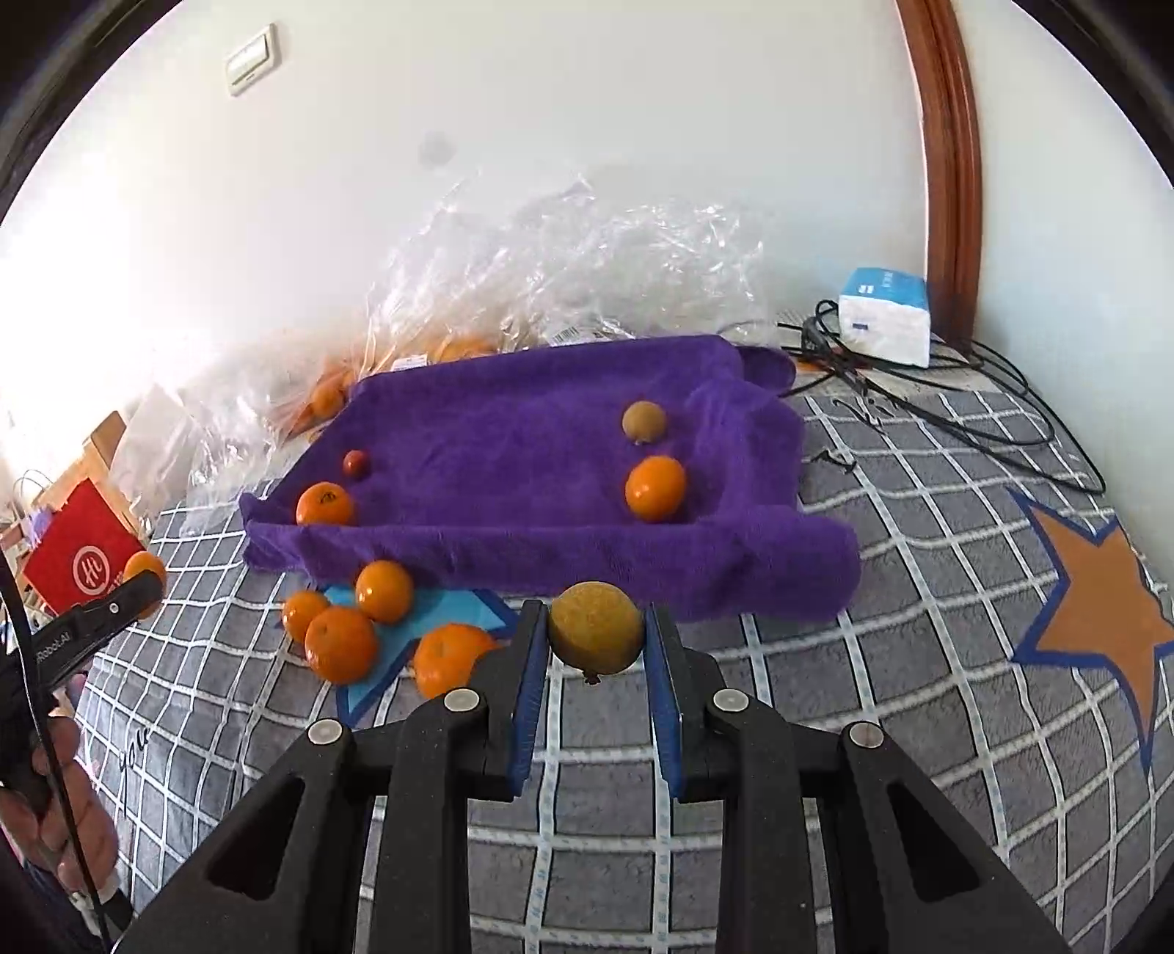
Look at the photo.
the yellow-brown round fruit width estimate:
2.5 centimeters
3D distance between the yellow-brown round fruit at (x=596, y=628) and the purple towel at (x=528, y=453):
21.7 centimeters
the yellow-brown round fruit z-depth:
10.3 centimeters
